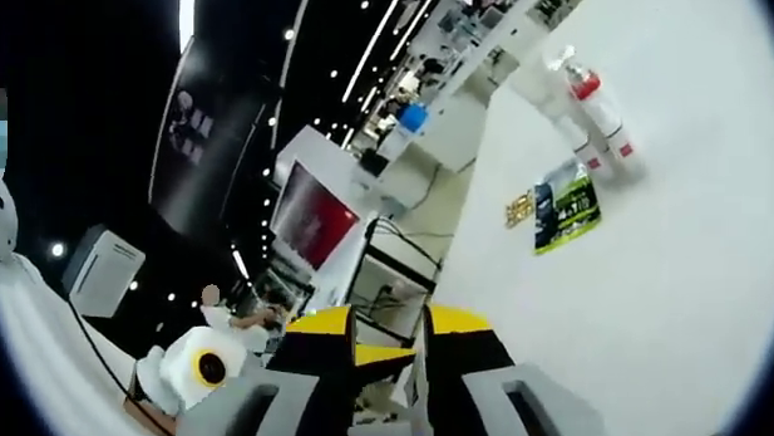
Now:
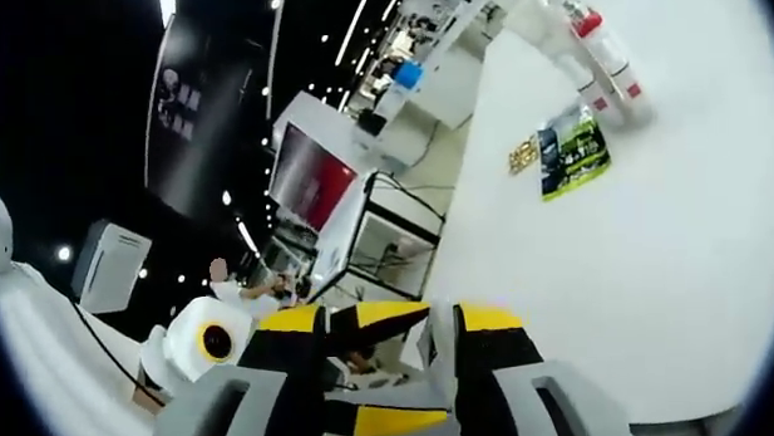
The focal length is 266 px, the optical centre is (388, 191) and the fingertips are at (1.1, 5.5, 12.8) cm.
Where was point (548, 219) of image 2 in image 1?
[539, 272]
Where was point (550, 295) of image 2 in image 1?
[536, 343]
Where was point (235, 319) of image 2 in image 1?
[230, 350]
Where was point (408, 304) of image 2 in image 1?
[400, 349]
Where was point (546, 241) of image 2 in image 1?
[535, 293]
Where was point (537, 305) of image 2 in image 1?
[524, 352]
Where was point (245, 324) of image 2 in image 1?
[240, 356]
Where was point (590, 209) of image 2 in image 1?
[578, 263]
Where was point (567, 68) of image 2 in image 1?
[565, 129]
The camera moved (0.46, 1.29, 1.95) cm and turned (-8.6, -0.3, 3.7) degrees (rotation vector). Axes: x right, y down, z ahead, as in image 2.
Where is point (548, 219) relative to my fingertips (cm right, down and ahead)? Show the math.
Same point in image 1: (539, 272)
Lens distortion: too large to triangulate
Depth: about 29.6 cm
Right of the camera: about 20.5 cm
Down from the camera: about 3.6 cm
From the fingertips = (right, down, depth) - fingertips = (20.5, 3.6, 29.6) - (1.1, 5.5, 12.8) = (19.4, -1.9, 16.8) cm
Is that point where the fingertips would close? no
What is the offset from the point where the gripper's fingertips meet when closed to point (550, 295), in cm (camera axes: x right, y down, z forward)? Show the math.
Same point in image 1: (536, 343)
Lens distortion: too large to triangulate
Depth: about 23.3 cm
Right of the camera: about 17.5 cm
Down from the camera: about 11.3 cm
From the fingertips = (right, down, depth) - fingertips = (17.5, 11.3, 23.3) - (1.1, 5.5, 12.8) = (16.4, 5.8, 10.5) cm
Is that point where the fingertips would close? no
